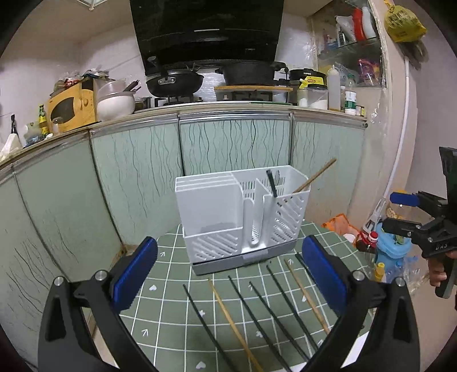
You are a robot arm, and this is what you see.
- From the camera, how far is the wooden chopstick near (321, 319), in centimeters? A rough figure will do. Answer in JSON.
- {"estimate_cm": 21}
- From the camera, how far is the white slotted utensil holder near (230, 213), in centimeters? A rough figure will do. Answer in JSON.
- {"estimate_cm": 30}
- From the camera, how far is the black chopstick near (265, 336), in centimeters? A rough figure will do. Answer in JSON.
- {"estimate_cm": 21}
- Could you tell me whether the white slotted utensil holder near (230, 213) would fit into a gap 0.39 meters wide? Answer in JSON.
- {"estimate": true}
